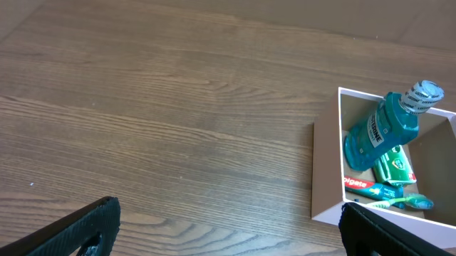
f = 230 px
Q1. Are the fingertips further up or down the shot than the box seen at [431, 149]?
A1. down

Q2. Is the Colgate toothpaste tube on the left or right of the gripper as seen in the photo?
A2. right

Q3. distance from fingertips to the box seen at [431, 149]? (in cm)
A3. 44.2 cm

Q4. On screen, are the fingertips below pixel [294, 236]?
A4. no

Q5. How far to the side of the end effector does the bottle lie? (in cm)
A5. right 21.7 cm

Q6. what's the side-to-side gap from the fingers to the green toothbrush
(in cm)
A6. right 29.3 cm

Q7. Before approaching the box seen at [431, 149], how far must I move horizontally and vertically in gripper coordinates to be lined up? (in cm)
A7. right 33.7 cm / down 12.7 cm

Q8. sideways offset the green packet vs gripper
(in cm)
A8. right 26.9 cm

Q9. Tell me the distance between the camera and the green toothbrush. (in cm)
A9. 35.5 cm

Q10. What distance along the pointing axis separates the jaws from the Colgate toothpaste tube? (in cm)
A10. 21.3 cm

